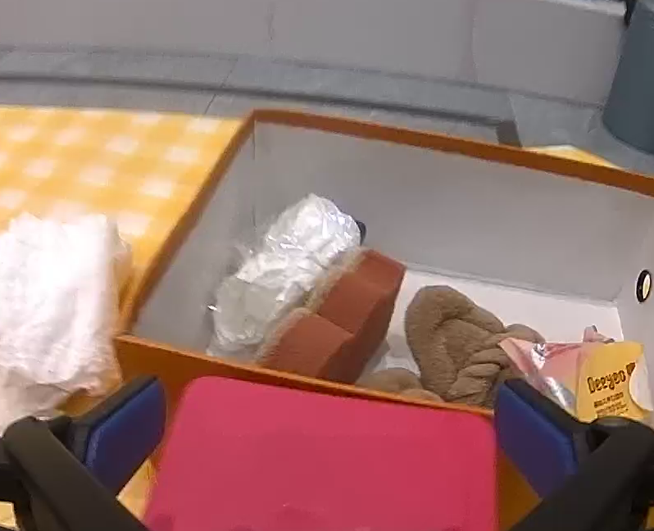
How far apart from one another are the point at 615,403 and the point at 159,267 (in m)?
0.243

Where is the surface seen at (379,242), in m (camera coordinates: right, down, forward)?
(0.037, -0.016, 0.435)

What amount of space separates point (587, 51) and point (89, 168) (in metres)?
1.500

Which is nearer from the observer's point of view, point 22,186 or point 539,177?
point 539,177

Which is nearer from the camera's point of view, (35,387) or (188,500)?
(188,500)

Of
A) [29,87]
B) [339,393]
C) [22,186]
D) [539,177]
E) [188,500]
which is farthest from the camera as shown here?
[29,87]

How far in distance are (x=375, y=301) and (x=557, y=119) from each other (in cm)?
147.0

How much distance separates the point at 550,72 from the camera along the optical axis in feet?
5.336

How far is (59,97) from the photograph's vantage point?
154.5 cm

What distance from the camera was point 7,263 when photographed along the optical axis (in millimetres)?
349

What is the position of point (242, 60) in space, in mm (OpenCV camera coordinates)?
(-249, -602, 1733)

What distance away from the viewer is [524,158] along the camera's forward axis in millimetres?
383

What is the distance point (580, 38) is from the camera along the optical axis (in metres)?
1.542

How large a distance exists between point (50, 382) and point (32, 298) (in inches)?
2.09

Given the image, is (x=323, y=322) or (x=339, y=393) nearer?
(x=339, y=393)

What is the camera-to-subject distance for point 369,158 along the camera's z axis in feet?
1.323

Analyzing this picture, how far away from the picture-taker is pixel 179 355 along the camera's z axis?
9.53 inches

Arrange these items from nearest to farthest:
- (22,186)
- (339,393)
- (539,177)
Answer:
(339,393)
(539,177)
(22,186)

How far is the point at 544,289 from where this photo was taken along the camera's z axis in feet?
1.435

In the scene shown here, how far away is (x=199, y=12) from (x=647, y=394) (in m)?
1.658

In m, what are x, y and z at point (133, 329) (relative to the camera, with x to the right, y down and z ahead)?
(-0.086, 0.029, 0.265)

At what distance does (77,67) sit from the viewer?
1.679 meters

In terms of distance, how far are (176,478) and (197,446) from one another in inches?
0.59
